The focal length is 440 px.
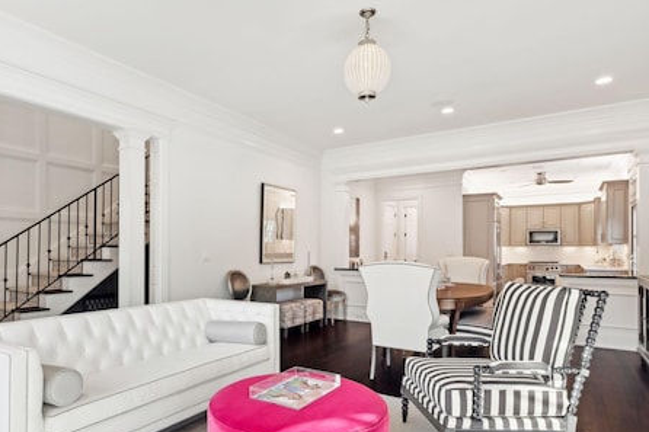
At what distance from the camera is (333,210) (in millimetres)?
7489

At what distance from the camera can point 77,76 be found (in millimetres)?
3640

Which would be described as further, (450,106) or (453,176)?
(453,176)

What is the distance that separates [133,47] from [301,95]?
72.9 inches

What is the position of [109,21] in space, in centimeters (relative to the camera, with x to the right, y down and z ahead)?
(-159, -143, 320)

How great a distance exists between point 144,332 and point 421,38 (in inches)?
123

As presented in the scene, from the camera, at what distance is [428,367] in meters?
2.77

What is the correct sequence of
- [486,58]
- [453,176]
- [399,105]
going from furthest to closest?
[453,176] > [399,105] > [486,58]

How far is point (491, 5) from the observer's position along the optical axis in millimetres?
3229

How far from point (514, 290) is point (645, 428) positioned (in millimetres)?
1231

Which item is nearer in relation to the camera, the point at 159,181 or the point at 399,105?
the point at 159,181

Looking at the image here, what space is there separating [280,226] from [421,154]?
2.30 m

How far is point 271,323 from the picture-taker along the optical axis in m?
3.54

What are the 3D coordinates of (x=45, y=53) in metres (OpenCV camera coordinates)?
(-2.22, -1.30, 3.38)

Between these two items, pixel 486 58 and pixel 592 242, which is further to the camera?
pixel 592 242

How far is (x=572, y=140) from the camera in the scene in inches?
226

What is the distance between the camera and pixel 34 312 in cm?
428

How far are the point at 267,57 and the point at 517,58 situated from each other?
7.14ft

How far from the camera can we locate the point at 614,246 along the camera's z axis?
1002cm

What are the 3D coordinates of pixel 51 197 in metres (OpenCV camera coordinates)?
(-3.71, -0.26, 5.63)

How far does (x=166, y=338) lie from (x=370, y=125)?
4.01 metres

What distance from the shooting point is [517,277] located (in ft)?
37.4

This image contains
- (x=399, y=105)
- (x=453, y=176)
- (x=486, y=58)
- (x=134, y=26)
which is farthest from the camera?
(x=453, y=176)
